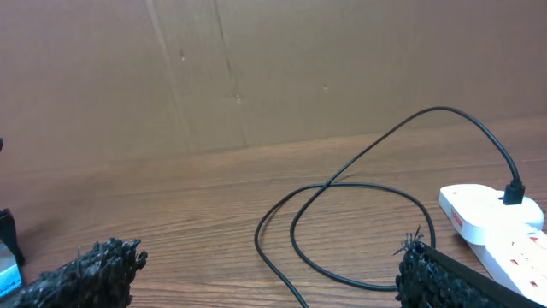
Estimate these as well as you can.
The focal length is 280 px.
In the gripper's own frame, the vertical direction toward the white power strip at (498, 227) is down.
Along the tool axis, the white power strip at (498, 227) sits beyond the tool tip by 136 millimeters.
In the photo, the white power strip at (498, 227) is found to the right of the gripper.
